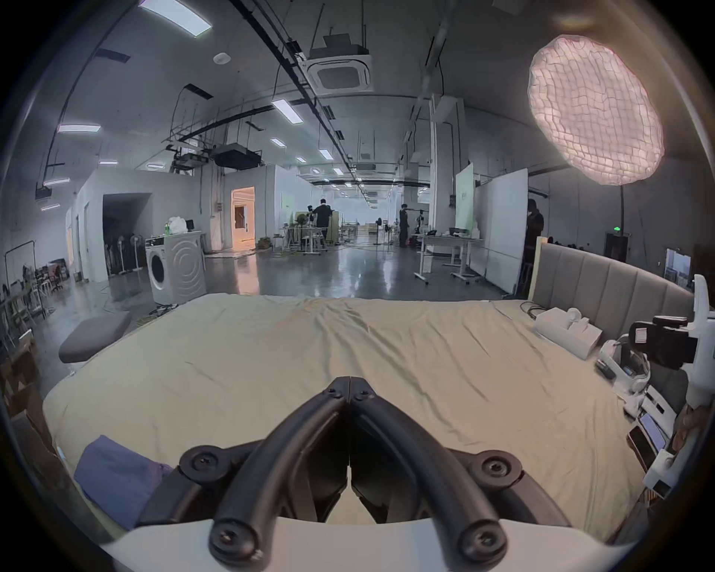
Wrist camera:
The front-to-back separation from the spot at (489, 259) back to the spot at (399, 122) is 2.40 meters.
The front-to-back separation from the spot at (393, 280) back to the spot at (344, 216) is 3.55 meters.
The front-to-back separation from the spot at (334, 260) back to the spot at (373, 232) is 1.88 meters.
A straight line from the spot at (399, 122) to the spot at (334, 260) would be 5.29 meters long.
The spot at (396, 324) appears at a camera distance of 0.78 meters.
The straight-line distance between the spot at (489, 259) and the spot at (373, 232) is 4.22 meters.
